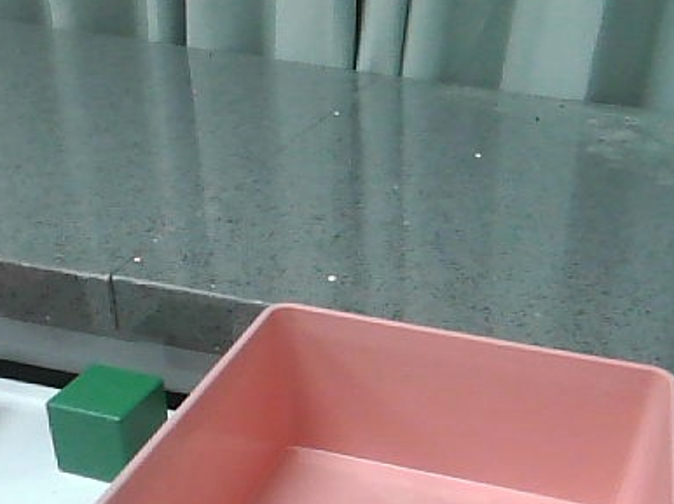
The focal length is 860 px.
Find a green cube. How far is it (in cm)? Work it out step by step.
Location: (110, 408)
Opposite edges: (91, 477), (115, 368)
Span in pixels = √((115 - 91)² + (477 - 368)²) = 112 px
Real span ≈ 6.7 cm
Depth = focal length × real span / span in pixels = 860 × 6.7 / 112 = 51.4 cm
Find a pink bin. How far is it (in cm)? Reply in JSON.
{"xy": [344, 438], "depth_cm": 54.4}
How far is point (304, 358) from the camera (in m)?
0.519
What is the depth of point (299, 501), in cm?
50.8
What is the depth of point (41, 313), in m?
0.560
